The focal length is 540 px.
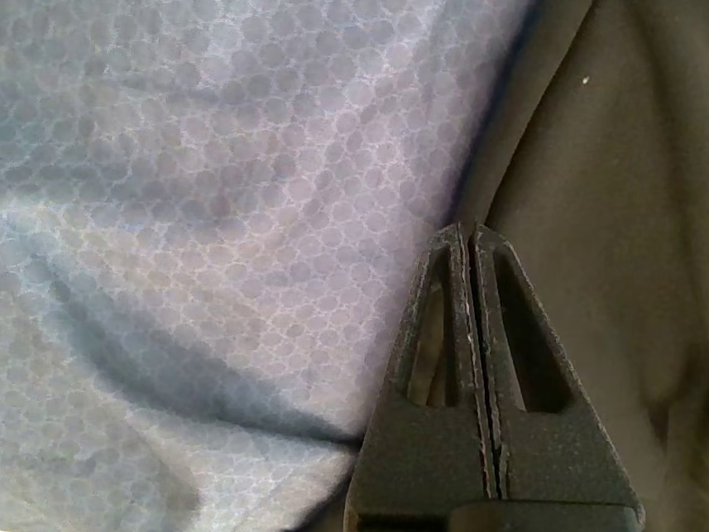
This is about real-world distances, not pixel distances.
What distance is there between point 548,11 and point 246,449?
0.499 ft

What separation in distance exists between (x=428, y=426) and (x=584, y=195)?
0.344 feet

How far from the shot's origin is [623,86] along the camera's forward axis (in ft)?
0.455

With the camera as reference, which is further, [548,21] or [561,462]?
[548,21]

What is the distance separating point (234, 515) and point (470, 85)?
6.09 inches

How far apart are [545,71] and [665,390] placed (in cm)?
14.4

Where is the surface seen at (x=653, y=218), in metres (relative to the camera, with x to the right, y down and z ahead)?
(0.094, -0.015, 0.160)

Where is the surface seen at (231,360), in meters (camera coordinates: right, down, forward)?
(-0.036, 0.028, 0.167)

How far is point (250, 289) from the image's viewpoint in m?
0.156

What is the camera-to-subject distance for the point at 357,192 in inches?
5.93

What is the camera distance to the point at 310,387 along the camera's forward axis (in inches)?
7.03

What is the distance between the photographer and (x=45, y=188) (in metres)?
0.141

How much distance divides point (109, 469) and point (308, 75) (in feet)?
0.454

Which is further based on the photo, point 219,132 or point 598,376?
point 598,376

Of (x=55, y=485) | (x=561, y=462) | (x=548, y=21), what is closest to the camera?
(x=561, y=462)

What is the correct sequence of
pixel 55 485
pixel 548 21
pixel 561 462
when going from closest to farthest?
pixel 561 462 < pixel 548 21 < pixel 55 485

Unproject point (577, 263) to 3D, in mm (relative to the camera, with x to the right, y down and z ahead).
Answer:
(72, -1, 166)

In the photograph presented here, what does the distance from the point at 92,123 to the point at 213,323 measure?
0.060 m

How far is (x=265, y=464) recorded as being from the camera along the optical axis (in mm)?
175

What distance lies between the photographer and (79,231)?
0.474 ft

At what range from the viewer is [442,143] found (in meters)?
0.154

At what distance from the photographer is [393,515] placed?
2.65 inches
